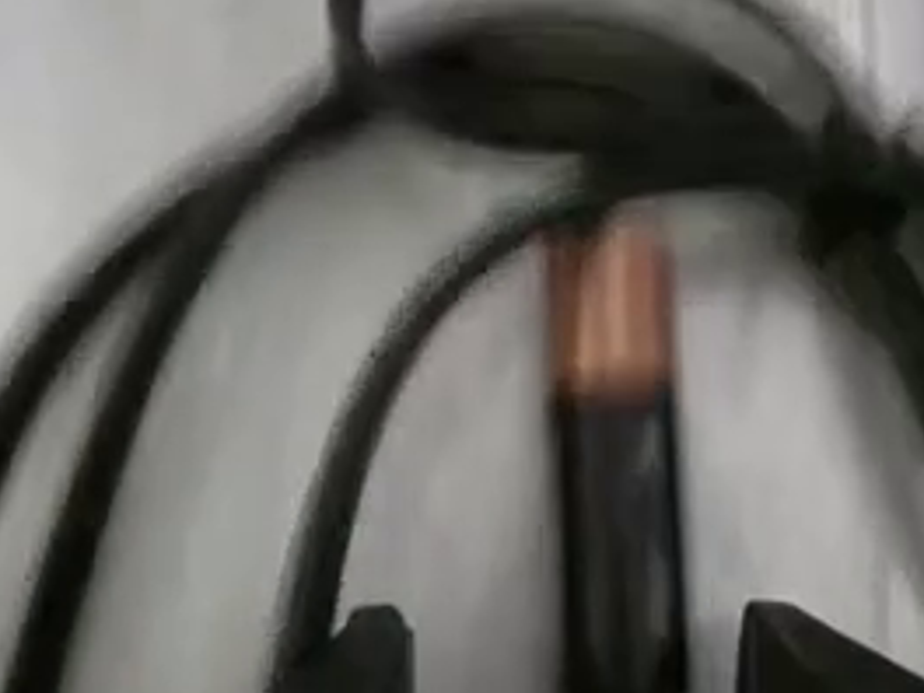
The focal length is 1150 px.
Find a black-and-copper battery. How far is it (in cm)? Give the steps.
Pixel: (614, 414)
Endpoints: (557, 463), (676, 458)
Apparent span = √((676 − 557)² + (463 − 458)²) = 119 px
True span ≈ 1.2 cm
Depth = focal length × true span ÷ apparent span = 1150 × 1.2 ÷ 119 = 11.6 cm
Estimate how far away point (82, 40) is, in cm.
13.9
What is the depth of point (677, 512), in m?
0.119
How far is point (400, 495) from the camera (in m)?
0.126
